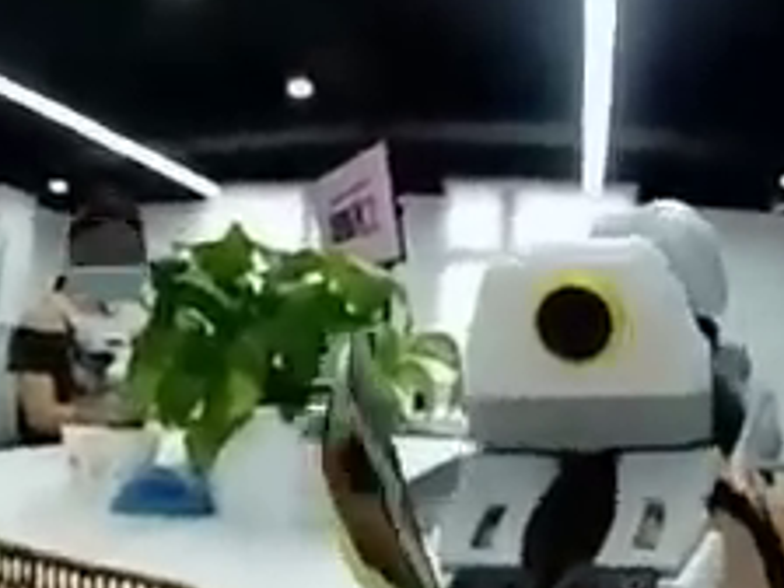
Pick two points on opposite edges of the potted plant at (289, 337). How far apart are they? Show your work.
Physical size ≈ 25.2 cm
Opposite edges: (183, 434), (367, 267)
Apparent size = √((367 − 183)² + (434 − 267)²) = 248 px
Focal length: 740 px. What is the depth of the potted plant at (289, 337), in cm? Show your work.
Depth = focal length × physical size ÷ apparent size = 740 × 25.2 ÷ 248 = 75.2 cm
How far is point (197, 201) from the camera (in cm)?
527.0
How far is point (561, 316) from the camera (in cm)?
21.0
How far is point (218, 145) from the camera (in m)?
4.71
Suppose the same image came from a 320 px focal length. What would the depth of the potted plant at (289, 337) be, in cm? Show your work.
Depth = focal length × physical size ÷ apparent size = 320 × 25.2 ÷ 248 = 32.5 cm
